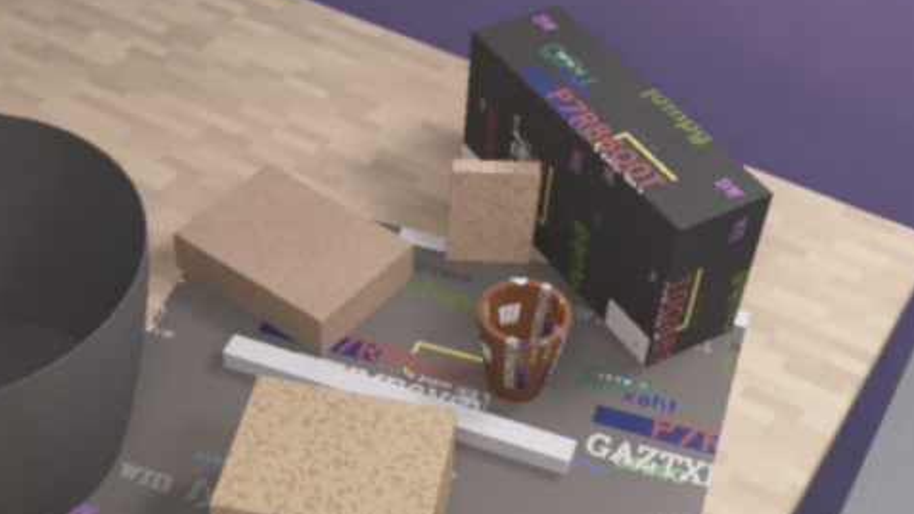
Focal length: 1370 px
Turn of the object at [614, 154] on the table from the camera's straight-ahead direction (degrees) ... 35 degrees
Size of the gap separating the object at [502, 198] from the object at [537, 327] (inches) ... 3.0 inches
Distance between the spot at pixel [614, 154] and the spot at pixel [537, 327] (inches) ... 4.3 inches
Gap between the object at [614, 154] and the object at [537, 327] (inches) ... 1.9 inches
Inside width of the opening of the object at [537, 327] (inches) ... 1.8 inches
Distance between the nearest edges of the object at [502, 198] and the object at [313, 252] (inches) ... 1.1 inches
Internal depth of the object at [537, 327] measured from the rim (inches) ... 2.2 inches
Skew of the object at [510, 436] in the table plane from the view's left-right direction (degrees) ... 20 degrees
